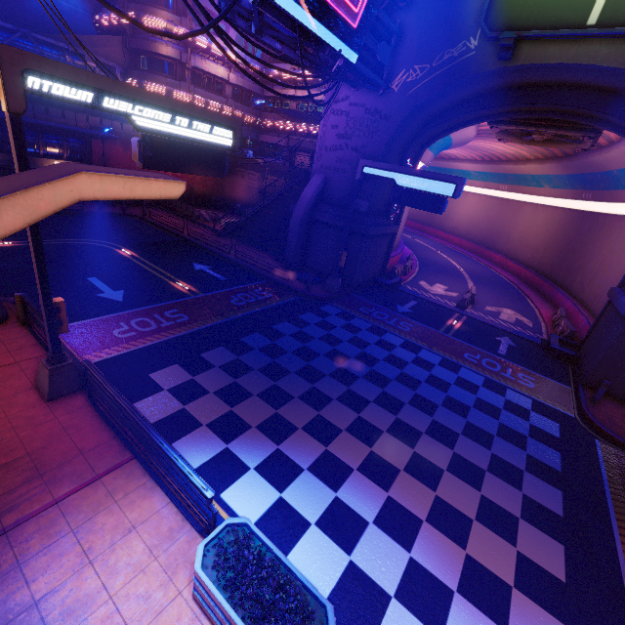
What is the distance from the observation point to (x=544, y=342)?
18016 millimetres

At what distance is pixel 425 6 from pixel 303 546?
21.4m

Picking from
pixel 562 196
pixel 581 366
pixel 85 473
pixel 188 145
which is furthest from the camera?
pixel 562 196

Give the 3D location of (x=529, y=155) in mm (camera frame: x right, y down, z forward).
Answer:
(21718, -15666, 31234)

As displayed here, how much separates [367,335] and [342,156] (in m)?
11.2

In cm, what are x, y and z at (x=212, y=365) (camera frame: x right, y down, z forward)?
(-338, 179, 1054)

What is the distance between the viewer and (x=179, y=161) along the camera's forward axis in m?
8.20

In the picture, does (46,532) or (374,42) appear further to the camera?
(374,42)

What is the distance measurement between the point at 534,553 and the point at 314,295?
1331 centimetres

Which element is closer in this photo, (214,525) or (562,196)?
(214,525)

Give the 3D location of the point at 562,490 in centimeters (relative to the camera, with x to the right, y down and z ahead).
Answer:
(690, 491, 861)

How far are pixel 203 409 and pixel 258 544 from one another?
4425mm

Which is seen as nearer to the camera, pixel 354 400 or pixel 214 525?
pixel 214 525

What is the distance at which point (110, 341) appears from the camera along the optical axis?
420 inches

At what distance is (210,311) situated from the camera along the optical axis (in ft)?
45.9

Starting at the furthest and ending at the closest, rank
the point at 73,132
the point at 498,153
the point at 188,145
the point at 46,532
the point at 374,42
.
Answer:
the point at 498,153 > the point at 73,132 > the point at 374,42 > the point at 188,145 > the point at 46,532

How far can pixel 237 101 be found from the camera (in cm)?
3506

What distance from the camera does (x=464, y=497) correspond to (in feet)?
25.6

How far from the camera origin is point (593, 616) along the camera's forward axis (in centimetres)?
597

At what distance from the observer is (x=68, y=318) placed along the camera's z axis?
37.3ft

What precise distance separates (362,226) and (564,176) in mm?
23921

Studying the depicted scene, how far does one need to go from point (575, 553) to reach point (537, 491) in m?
1.49

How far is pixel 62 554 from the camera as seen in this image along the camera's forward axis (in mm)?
5109
